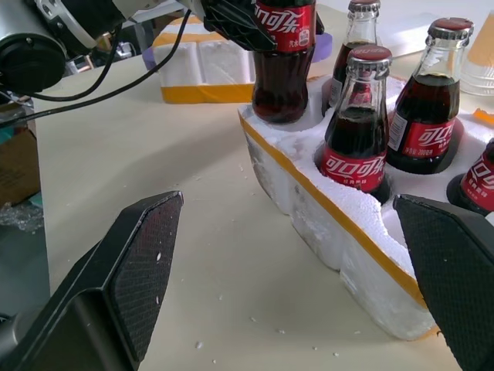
Which way across the photo must the taped box at (353, 233) be dragged so that it reaches the bottle? Pick right or left.
(A) left
(B) right
=> B
Image-space vertical direction needed to move the taped box at (353, 233) onto the bottle: up or down?
(A) up
(B) down
=> A
